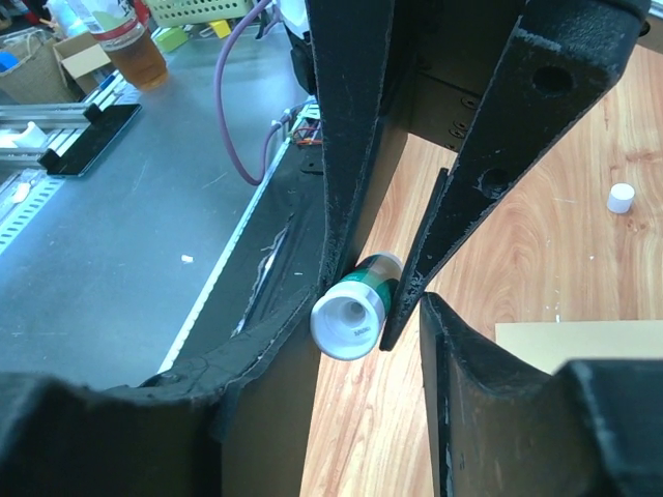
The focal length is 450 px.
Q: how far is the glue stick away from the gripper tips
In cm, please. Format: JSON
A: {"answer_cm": 2.7}
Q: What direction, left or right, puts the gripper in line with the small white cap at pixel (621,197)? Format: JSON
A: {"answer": "right"}
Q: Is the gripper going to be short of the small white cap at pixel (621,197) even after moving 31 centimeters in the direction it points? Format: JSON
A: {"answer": false}
